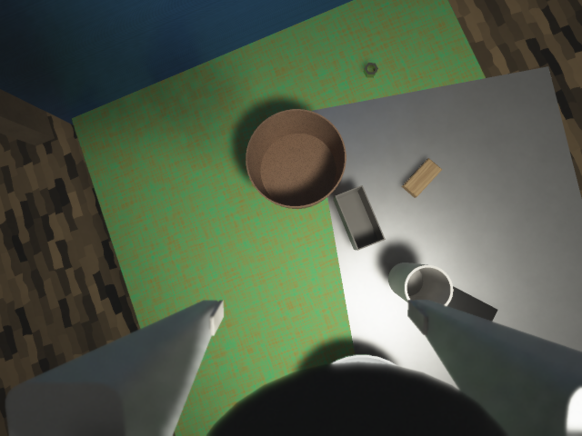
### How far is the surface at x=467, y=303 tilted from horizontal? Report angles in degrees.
0

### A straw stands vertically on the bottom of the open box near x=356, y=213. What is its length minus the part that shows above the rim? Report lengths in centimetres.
4

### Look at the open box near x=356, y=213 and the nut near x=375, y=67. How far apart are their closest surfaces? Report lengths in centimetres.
19

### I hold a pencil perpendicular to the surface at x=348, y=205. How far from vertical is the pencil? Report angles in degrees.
0

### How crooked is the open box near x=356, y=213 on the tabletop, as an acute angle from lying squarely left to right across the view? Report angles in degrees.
69

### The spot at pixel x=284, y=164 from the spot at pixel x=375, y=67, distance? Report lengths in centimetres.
21

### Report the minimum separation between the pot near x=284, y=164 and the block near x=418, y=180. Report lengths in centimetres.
10

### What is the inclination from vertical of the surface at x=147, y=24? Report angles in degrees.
0

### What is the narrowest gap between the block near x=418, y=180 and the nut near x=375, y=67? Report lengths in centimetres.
16

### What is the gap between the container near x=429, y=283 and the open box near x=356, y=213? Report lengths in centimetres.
4

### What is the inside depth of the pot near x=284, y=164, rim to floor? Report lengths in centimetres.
7

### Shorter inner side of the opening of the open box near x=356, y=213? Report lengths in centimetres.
4

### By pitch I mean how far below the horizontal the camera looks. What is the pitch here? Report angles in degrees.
84

